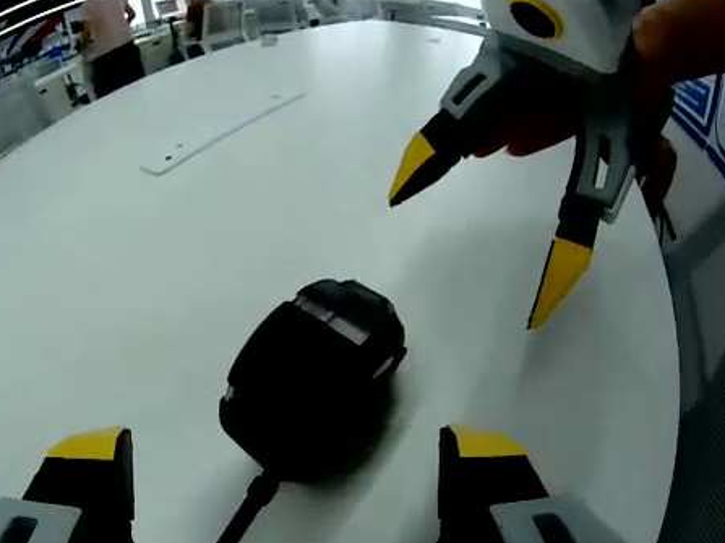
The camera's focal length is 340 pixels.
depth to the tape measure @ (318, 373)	10.7 cm
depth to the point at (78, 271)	22.8 cm
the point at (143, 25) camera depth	253.3 cm
